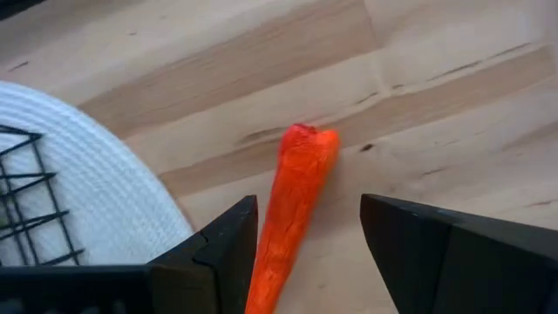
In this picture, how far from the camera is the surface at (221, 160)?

167 mm

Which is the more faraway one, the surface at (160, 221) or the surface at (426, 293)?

the surface at (160, 221)

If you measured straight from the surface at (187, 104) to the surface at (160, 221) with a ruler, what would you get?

74 mm

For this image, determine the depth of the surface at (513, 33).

143 mm

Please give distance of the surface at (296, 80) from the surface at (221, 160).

63 mm

